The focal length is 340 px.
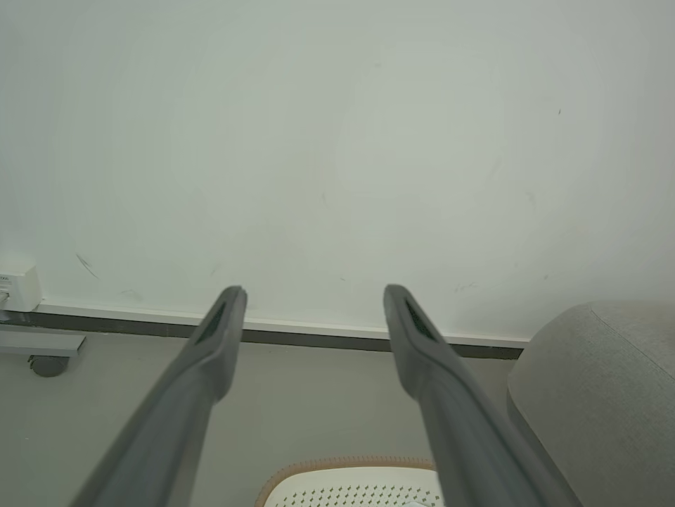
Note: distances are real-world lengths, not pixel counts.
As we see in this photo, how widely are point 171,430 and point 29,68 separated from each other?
2.354 feet

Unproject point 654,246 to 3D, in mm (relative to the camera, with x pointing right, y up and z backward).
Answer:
(747, 15, -843)

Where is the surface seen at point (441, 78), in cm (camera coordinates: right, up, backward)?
(17.8, 29.9, -60.9)

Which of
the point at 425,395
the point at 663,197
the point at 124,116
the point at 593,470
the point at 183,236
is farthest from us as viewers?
the point at 663,197

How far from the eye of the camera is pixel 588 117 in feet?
2.22

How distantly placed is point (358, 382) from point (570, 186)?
60.6cm

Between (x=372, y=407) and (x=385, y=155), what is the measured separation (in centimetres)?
50.7

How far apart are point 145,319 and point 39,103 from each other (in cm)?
44.8

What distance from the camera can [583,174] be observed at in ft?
2.40

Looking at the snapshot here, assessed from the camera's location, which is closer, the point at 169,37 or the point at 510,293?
the point at 169,37

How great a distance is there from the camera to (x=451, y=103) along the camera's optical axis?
631mm

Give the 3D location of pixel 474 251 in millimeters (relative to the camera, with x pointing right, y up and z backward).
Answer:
(299, 3, -779)

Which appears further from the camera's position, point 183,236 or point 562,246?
point 562,246

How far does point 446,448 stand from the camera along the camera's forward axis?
0.224ft

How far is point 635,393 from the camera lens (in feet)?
1.54

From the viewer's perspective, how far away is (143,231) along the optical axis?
25.31 inches

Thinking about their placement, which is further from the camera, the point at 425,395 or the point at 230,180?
the point at 230,180

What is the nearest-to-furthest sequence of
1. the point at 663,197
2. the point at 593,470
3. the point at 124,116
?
the point at 593,470 → the point at 124,116 → the point at 663,197

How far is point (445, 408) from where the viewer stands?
2.79 inches

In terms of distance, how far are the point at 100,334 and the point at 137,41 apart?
59.6 centimetres

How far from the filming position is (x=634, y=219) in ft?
2.62

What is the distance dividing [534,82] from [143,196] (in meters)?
0.74

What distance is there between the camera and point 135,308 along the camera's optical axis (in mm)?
715
